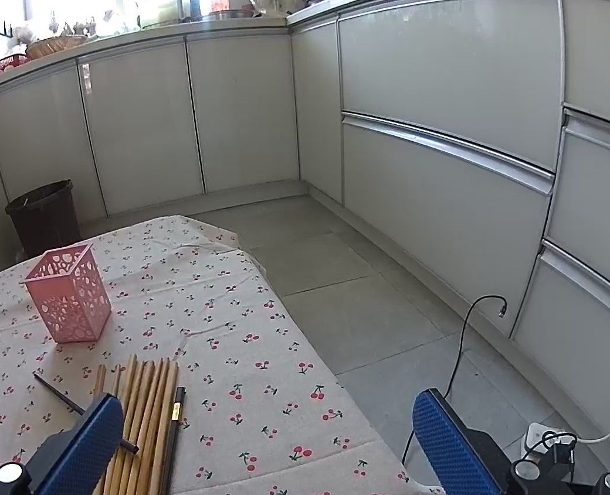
Estimate, in the real 3D scene, the distance from the point at (436, 357) to the point at (419, 216).
Approximately 0.336 m.
In terms of distance to the camera, which is greater: the point at (341, 410) or the point at (436, 357)?
The point at (436, 357).
Report the depth value at the point at (419, 216).
Approximately 0.847 m.
How far apart, point to point, are the point at (302, 132) and the point at (247, 130)?
Approximately 0.216 m.
